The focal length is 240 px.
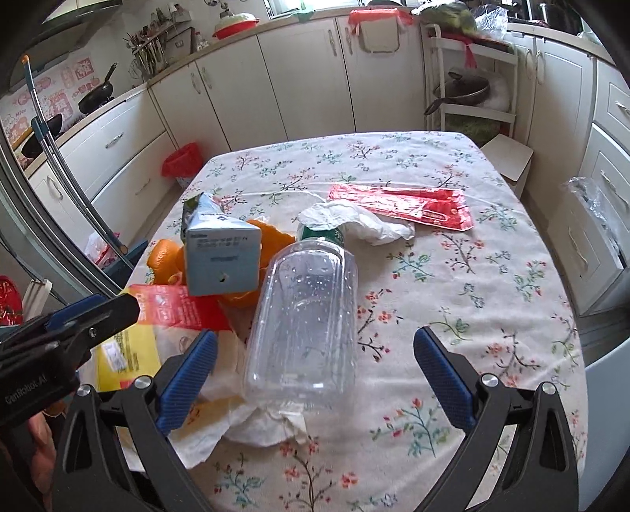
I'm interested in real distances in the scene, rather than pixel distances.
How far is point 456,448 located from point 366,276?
15.1cm

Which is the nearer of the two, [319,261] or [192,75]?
[319,261]

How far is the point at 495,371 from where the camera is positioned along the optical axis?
120 mm

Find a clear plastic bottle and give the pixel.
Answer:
(303,315)

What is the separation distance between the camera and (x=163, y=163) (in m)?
1.17

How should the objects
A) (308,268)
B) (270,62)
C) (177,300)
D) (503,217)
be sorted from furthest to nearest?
(270,62) > (503,217) > (177,300) > (308,268)

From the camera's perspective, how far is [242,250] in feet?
0.46

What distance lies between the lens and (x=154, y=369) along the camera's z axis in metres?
0.11

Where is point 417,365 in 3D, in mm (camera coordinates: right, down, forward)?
(69, 68, 142)

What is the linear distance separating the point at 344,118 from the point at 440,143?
3.011ft

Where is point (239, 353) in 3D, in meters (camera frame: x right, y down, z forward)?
(-0.054, 0.064, 0.158)

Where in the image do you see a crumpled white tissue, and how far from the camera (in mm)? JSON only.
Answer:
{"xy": [354, 223], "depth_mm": 189}

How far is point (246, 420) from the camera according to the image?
0.14 m

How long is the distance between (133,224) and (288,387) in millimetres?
1352

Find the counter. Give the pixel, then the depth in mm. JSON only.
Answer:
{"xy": [453, 276], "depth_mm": 177}

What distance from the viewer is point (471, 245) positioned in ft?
0.62

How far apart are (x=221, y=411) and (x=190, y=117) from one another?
1.51 meters

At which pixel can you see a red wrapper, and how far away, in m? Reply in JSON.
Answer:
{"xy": [402, 205], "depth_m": 0.231}

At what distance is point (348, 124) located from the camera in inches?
42.39

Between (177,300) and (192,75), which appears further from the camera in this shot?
(192,75)

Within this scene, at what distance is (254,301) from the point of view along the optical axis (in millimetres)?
187
